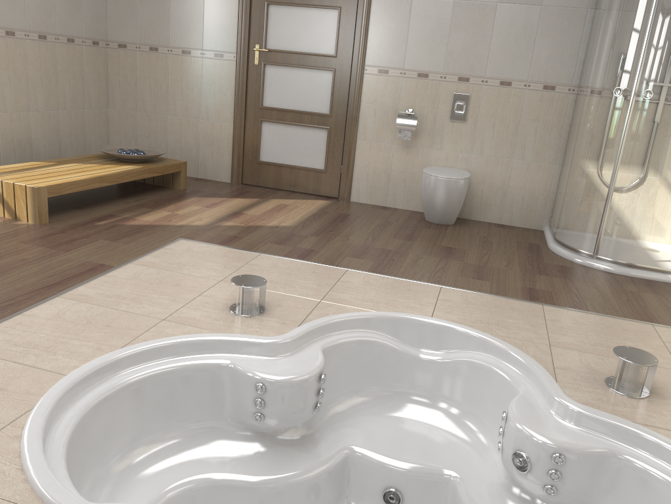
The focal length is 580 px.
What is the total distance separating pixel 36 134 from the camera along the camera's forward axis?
14.4 feet

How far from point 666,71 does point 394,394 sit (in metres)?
2.35

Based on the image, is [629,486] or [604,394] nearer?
[629,486]

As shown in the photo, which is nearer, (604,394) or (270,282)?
(604,394)

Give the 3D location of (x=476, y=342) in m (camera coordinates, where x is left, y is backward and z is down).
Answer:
(-0.59, -2.42, 0.38)

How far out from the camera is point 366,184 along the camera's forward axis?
15.4ft

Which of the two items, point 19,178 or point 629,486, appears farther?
point 19,178

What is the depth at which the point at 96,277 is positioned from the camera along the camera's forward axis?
8.66ft

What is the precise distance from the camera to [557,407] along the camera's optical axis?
1967 mm

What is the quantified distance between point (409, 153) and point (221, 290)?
239 cm

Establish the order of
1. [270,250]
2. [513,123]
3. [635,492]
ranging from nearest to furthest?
[635,492], [270,250], [513,123]

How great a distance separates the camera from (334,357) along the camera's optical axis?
7.85 ft

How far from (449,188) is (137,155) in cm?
224

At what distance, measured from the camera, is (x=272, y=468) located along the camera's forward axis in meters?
2.11

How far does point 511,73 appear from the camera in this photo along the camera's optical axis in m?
4.20

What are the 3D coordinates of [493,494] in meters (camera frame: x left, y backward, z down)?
(-0.57, -2.08, 0.87)

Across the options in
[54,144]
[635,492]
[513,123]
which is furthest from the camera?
[54,144]

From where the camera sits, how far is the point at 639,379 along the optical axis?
81.0 inches

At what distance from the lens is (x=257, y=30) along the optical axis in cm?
464

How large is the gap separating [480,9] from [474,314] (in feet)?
8.32

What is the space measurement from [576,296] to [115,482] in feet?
7.68

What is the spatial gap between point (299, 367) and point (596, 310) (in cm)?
161

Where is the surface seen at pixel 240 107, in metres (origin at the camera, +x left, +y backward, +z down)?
(0.78, -4.81, -1.20)
